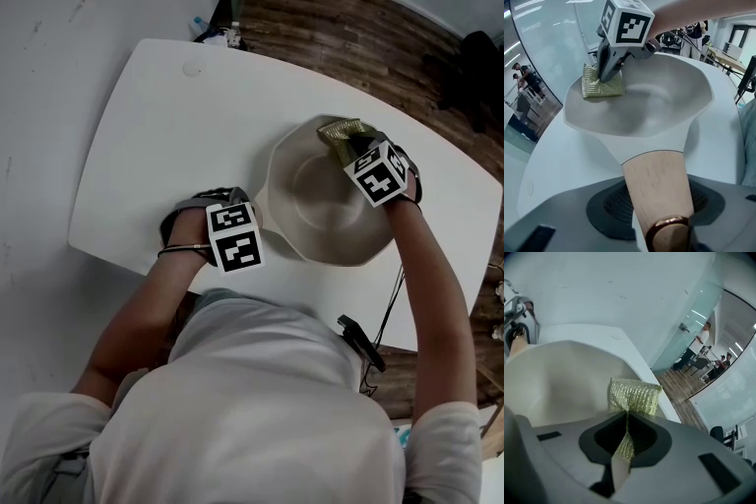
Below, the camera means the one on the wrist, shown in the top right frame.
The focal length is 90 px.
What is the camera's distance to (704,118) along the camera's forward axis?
18.5cm

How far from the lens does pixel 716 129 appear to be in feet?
0.514

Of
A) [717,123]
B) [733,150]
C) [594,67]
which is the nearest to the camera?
[733,150]

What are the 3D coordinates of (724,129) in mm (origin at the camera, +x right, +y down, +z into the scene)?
(253, 7, 148)

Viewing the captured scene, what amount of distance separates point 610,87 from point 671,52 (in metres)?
4.311

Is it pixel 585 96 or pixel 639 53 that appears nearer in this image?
pixel 639 53

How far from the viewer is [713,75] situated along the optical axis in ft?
0.987

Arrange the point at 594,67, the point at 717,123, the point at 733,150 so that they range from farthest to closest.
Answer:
the point at 594,67, the point at 717,123, the point at 733,150

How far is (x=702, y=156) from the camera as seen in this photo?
0.137m

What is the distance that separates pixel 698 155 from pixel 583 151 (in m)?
0.268

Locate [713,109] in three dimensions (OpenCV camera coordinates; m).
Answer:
(0.257, -0.057, 0.191)

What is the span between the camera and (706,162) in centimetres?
12.8

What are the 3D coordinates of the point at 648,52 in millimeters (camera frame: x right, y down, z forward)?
(36, -190, 186)

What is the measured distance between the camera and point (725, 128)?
0.149m

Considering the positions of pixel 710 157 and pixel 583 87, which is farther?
pixel 583 87

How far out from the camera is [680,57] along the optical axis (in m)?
0.466

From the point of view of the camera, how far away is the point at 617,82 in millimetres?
244

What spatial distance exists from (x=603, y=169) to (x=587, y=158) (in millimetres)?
51

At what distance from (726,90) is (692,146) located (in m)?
0.361

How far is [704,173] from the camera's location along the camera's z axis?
0.117 meters

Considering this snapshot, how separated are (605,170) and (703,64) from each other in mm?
762

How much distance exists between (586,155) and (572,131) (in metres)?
0.099
